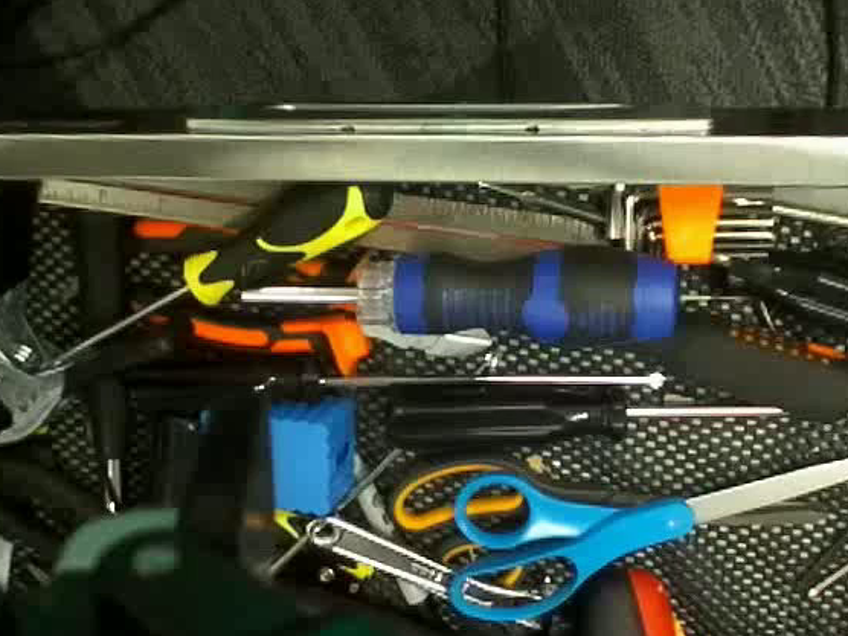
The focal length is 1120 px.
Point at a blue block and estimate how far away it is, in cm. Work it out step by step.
Location: (313, 426)
Edges: (311, 403), (311, 514)
Size in pixels = 514 − 403 = 111 px
Actual size ≈ 5.1 cm
Depth = focal length × actual size ÷ size in pixels = 1120 × 5.1 ÷ 111 = 51.5 cm
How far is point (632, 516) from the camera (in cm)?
52.1
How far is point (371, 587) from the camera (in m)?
0.565
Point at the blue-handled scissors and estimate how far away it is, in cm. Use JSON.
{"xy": [577, 533], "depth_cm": 53.2}
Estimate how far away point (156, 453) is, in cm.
54.2
